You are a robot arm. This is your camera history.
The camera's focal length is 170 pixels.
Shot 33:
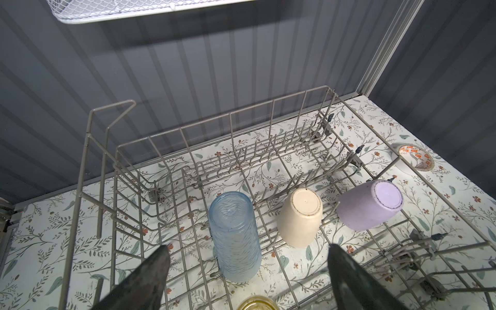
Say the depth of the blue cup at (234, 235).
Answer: 0.236 m
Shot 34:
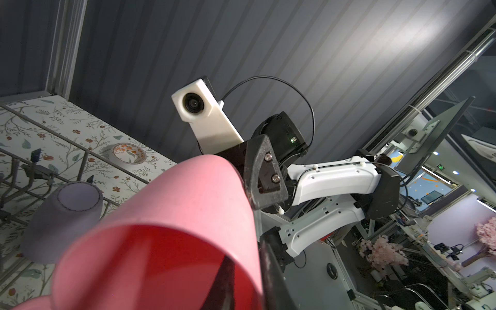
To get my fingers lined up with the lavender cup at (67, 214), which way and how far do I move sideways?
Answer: 0.229 m left
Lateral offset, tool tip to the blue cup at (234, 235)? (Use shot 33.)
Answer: 0.016 m left
